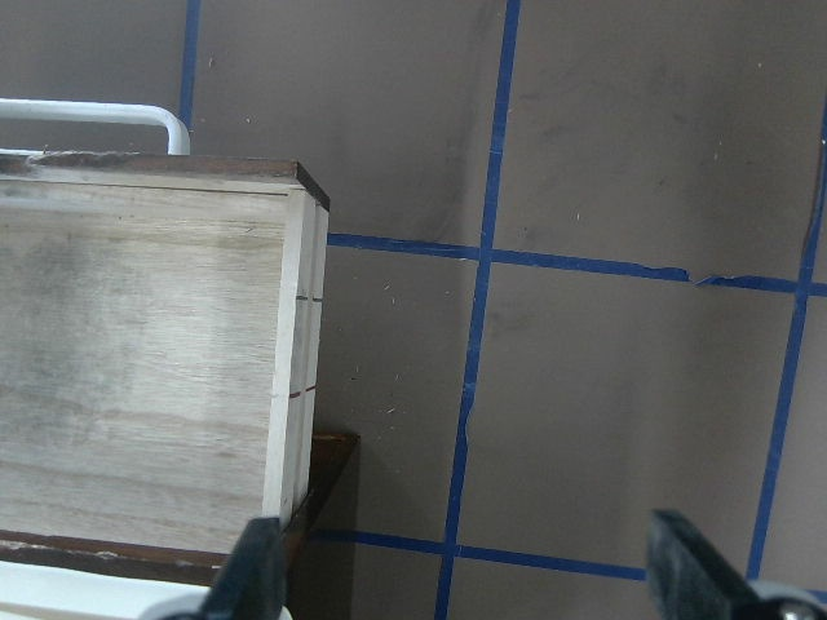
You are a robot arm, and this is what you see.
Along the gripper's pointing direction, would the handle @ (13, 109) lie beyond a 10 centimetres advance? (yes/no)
Yes.
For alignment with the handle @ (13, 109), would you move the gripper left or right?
left
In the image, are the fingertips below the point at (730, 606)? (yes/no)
No.
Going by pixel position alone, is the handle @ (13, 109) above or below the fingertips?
Above.
